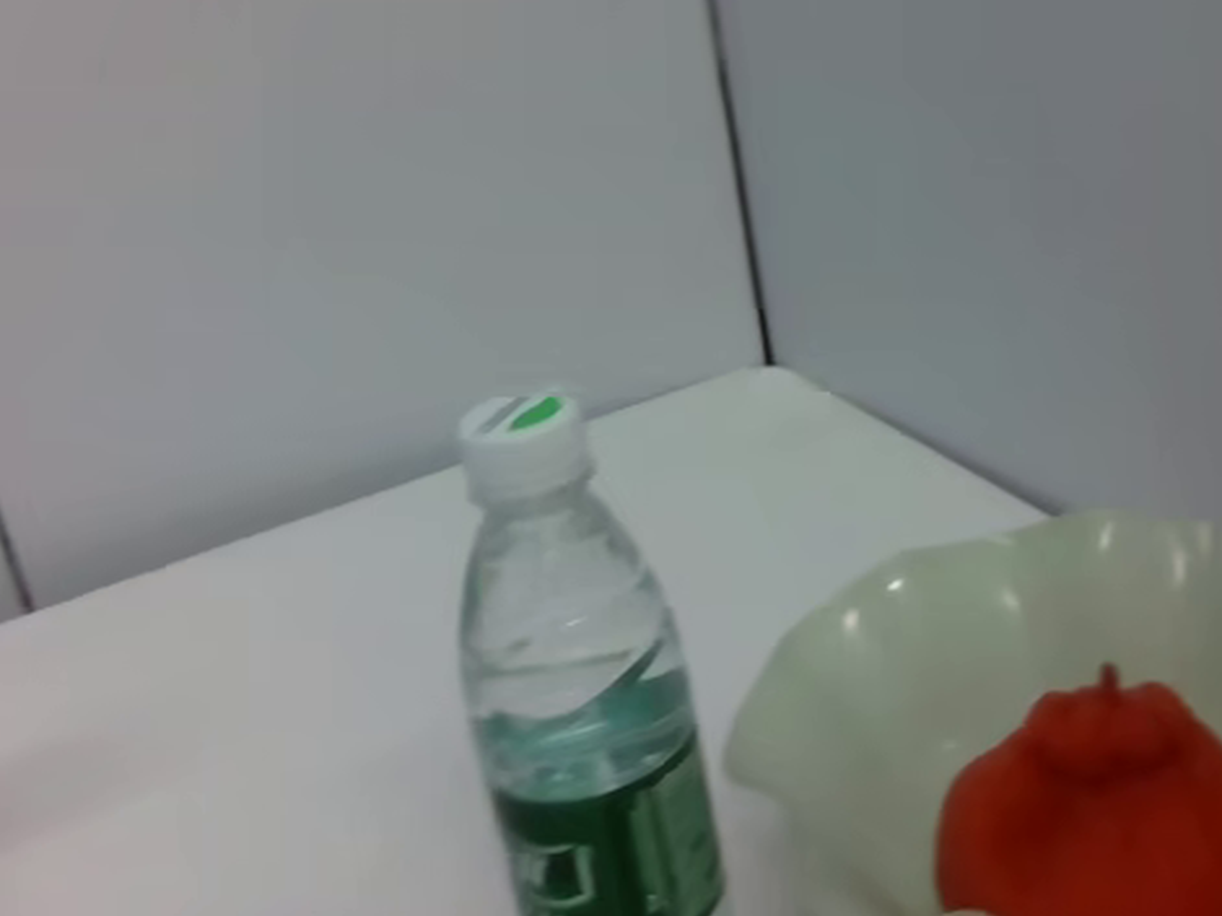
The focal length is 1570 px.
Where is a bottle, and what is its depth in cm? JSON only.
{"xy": [574, 675], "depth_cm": 39.8}
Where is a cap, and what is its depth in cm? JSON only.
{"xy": [522, 442], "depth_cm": 38.5}
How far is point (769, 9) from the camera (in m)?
0.76
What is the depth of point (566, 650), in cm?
39.7
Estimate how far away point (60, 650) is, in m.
0.71
